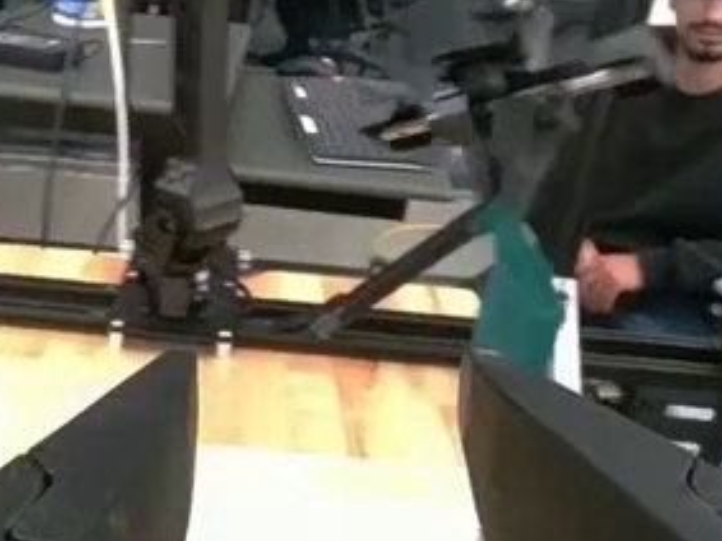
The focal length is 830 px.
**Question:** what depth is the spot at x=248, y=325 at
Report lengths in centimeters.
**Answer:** 83.9

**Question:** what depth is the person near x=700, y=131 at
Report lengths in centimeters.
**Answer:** 156.8

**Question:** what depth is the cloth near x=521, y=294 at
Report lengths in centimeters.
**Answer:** 49.3

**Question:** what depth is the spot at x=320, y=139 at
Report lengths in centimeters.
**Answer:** 122.7

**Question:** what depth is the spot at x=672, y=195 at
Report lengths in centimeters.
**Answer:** 159.4

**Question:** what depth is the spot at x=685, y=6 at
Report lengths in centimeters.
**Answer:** 149.9

